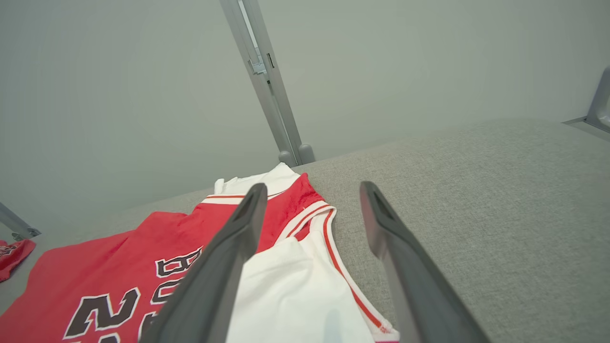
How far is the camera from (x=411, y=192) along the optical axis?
25.6 centimetres

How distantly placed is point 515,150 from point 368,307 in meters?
0.267

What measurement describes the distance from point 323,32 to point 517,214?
0.491m

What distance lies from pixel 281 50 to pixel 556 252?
1.814 feet

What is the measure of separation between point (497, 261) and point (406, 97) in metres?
0.532

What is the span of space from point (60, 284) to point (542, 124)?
2.162 ft

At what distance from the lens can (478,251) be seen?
0.608 ft

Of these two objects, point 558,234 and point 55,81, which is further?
point 55,81

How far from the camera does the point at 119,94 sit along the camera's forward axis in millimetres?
544

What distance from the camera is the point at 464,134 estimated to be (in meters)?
0.333

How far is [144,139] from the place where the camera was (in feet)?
2.011

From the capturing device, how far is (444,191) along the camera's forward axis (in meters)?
0.247

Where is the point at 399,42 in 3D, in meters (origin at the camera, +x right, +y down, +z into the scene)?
(0.222, -0.300, 0.539)

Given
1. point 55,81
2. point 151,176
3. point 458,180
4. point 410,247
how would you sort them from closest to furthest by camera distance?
point 410,247, point 458,180, point 55,81, point 151,176

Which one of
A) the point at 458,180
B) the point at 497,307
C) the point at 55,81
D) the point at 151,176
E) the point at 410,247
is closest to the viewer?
the point at 410,247

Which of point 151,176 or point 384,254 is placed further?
point 151,176

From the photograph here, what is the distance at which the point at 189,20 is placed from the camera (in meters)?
0.475

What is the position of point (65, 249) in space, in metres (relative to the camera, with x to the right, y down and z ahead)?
(-0.346, 0.114, 0.324)

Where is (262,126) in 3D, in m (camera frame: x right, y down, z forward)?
(-0.110, -0.119, 0.625)

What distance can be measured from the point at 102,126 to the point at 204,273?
723 mm

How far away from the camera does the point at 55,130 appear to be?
57.4 centimetres

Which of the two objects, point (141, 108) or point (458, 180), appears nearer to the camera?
point (458, 180)

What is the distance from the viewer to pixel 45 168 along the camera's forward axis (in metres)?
0.630
